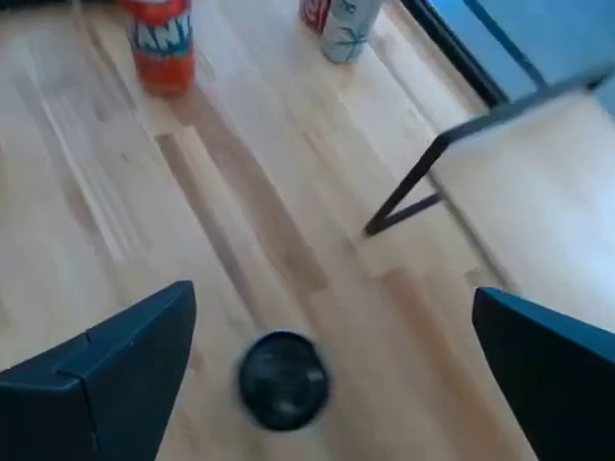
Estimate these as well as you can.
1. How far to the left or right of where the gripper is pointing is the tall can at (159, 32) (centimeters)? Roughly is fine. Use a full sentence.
Compared with the fingertips, the tall can at (159, 32) sits off to the side by 15 cm to the left.
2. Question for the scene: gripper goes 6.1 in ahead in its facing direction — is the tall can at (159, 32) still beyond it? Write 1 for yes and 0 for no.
1
